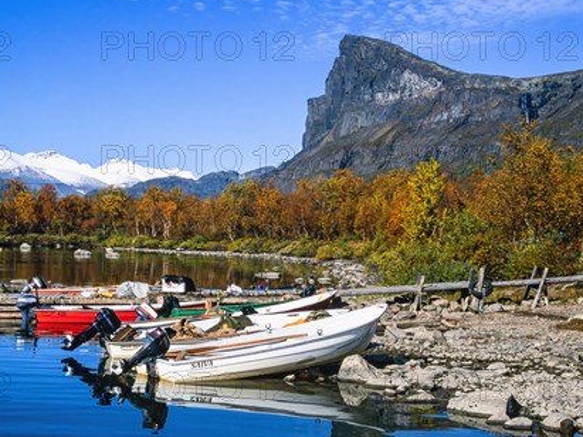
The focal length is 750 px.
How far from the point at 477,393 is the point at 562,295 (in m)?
24.1

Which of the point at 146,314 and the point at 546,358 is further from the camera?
the point at 146,314

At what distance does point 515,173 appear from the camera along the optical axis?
54025 mm

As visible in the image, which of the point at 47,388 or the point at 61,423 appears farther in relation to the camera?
the point at 47,388

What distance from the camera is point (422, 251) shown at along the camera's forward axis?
4752 centimetres

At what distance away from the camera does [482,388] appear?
22033mm

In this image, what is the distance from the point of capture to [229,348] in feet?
78.3

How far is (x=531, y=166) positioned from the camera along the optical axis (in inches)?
2095

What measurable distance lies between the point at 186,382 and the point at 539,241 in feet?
96.6

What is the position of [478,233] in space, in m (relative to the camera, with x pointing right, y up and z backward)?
(11.23, -0.88, -46.14)

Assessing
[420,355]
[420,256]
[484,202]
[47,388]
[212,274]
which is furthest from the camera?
[212,274]

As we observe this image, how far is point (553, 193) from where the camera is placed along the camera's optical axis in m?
53.7

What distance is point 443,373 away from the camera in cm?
2378

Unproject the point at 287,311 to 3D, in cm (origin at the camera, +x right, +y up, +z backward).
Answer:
(-19, -385, -3131)

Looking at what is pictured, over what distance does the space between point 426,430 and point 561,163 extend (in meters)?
48.2

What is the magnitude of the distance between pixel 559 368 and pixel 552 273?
20392mm

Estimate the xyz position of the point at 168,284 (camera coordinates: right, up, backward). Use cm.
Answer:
(-771, -413, -4664)

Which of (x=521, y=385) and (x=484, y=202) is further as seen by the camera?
(x=484, y=202)

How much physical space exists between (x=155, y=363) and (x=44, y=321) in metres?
17.3

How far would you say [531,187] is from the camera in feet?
175

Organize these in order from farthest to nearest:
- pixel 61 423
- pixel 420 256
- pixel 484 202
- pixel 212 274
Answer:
pixel 212 274
pixel 484 202
pixel 420 256
pixel 61 423

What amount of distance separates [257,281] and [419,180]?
1792 cm

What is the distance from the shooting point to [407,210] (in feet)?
240
